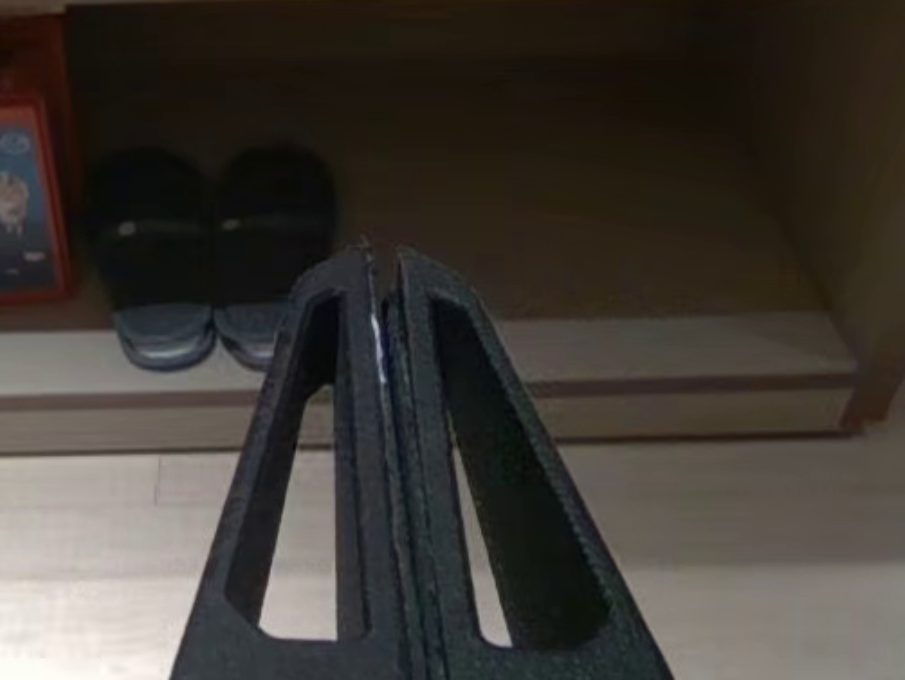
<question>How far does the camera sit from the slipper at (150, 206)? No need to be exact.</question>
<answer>41in</answer>
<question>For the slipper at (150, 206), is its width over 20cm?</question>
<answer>no</answer>
